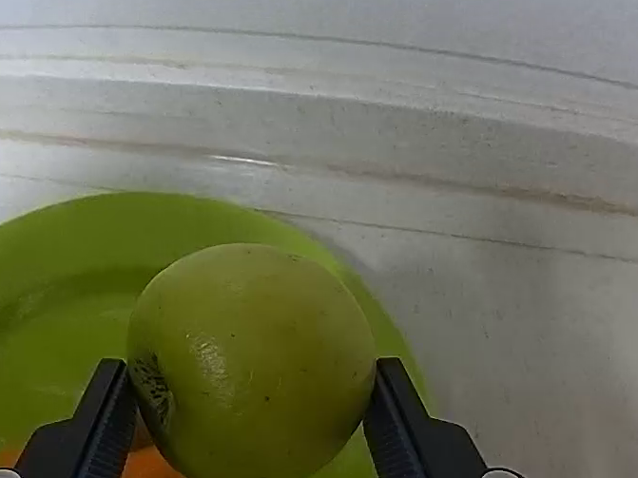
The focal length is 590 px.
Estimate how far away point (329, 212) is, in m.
0.260
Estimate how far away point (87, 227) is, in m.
0.239
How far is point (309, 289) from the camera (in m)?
0.101
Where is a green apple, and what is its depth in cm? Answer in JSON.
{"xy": [253, 355], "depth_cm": 9.2}
